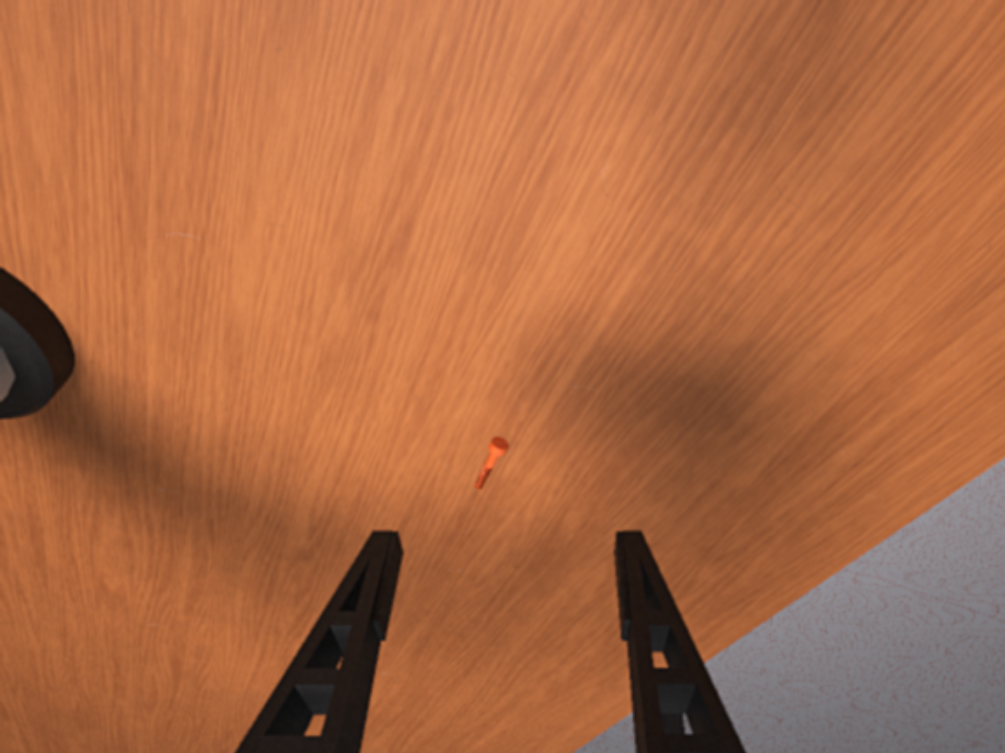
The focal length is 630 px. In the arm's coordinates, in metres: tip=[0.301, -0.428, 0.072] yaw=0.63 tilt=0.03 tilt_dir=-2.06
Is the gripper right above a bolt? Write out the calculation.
Bolt: at (495, 451)
Going straight down, the gripper lands at: (537, 236)
Gap right in the picture: about -0.023 m
Gap up in the picture: about -0.115 m
Picture right, in the arm's axes = (cos(yaw), sin(yaw)) = (cos(0.63), sin(0.63)) = (0.808, 0.589)
Picture up, in the arm's axes = (-sin(yaw), cos(yaw)) = (-0.589, 0.808)
Move = gap right * picture right + gap up * picture up = -0.023 * (0.808, 0.589) + (-0.115) * (-0.589, 0.808) = (0.049, -0.106) m
Target = tip + move = (0.301, -0.428) + (0.049, -0.106) = (0.350, -0.534) m
Distance to move = sqrt(0.049^2 + (-0.106)^2) = 0.117 m
Lined up (within 0.02 m)? 0.117 >= 0.02, so no
